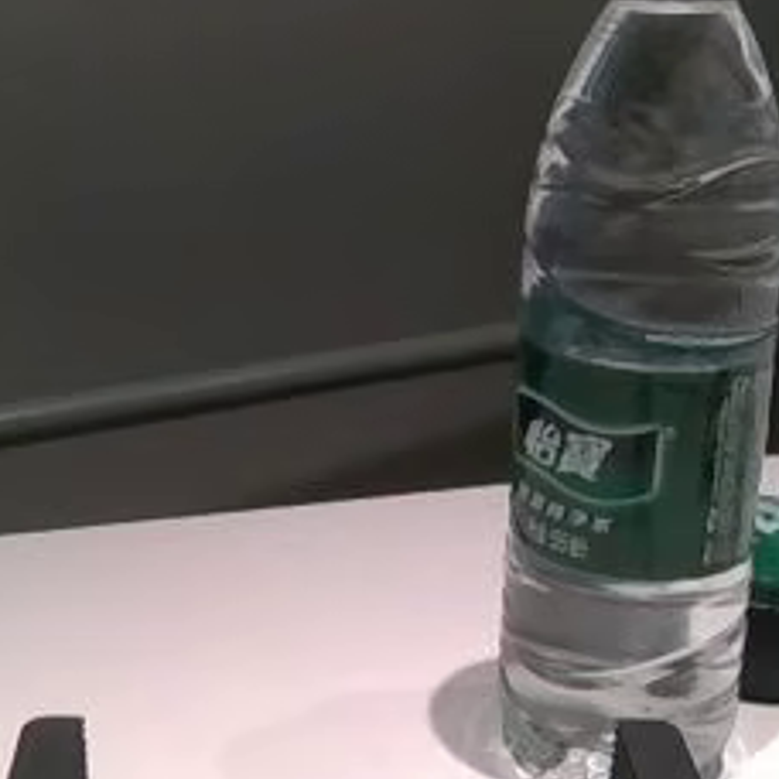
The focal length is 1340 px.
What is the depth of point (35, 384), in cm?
95.1
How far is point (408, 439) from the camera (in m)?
1.065
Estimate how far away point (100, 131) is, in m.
0.906
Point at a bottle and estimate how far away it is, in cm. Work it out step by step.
Location: (657, 216)
Opposite edges: (521, 327), (773, 348)
Size in pixels = √((773 - 521)² + (348 - 327)²) = 253 px
Physical size ≈ 5.5 cm
Depth = focal length · physical size / size in pixels = 1340 · 5.5 / 253 = 29.1 cm
